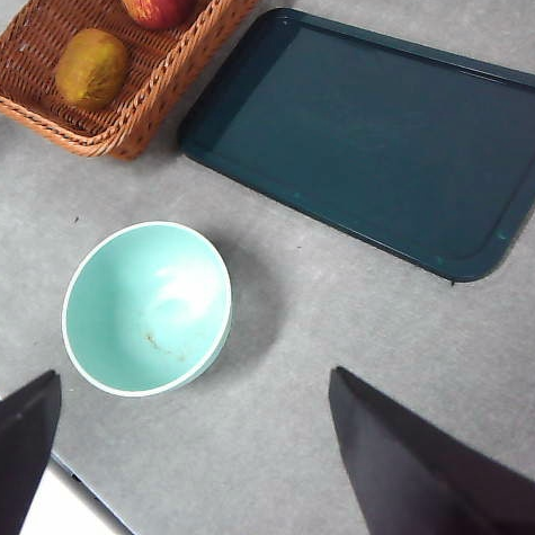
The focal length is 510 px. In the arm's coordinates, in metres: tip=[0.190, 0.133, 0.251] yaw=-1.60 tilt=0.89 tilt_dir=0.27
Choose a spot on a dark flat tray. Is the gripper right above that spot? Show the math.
Dark flat tray: at (371, 134)
Going straight down, the gripper lands at: (319, 468)
Offset right in the image: about 0.065 m
Offset up in the image: about 0.233 m
Image right, in the arm's axes = (cos(yaw), sin(yaw)) = (cos(-1.60), sin(-1.60)) = (-0.029, -1.000)
Image up, in the arm's axes = (-sin(yaw), cos(yaw)) = (1.000, -0.029)
Move = offset right * image right + offset up * image up = 0.065 * (-0.029, -1.000) + 0.233 * (1.000, -0.029) = (0.231, -0.072) m
Goal = tip + move = (0.190, 0.133) + (0.231, -0.072) = (0.421, 0.061) m
Length of the move = sqrt(0.231^2 + (-0.072)^2) = 0.242 m
Lined up (within 0.02 m)? 0.242 >= 0.02, so no
